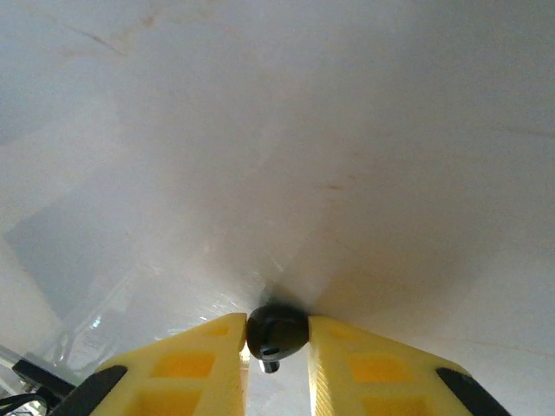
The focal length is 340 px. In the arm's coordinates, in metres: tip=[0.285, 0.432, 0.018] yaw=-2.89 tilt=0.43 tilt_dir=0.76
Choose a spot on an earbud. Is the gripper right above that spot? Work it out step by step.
Earbud: pixel (276, 328)
Going straight down, the gripper lands at: (280, 329)
Error right in the image ≈ 0.002 m
Error up in the image ≈ 0.010 m
Image right, in the arm's axes = (cos(yaw), sin(yaw)) = (cos(-2.89), sin(-2.89)) = (-0.969, -0.249)
Image up, in the arm's axes = (-sin(yaw), cos(yaw)) = (0.249, -0.969)
Move = error right × image right + error up × image up = 0.002 × (-0.969, -0.249) + 0.010 × (0.249, -0.969) = (0.001, -0.010) m
Goal = tip + move = (0.285, 0.432) + (0.001, -0.010) = (0.286, 0.422) m
Distance to move = √(0.001² + (-0.010)²) = 0.010 m
Lined up (within 0.02 m)? 0.010 < 0.02, so yes
